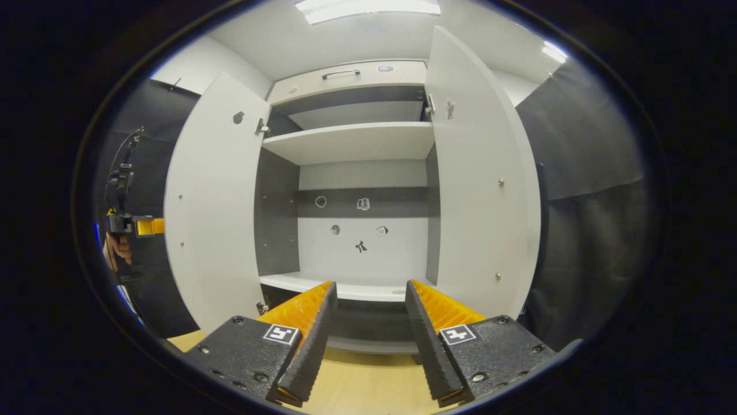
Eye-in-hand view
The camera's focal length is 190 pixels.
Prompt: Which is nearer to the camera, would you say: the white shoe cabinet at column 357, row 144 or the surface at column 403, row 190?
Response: The white shoe cabinet at column 357, row 144.

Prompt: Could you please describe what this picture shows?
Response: A wide-angle view shows a two-jawed gripper in front of an open white cabinet with a dark grey interior and mostly empty shelves.

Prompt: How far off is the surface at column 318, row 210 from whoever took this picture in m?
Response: 0.720 metres.

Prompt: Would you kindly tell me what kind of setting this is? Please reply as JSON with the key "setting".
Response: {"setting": "indoor room with ceiling lights"}

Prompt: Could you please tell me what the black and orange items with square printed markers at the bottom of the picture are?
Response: They are the two jaws of a gripper.

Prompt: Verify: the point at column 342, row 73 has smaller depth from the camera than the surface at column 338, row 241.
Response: Yes.

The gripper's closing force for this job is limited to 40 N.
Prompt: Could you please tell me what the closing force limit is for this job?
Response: The closing force limit is 40 N.

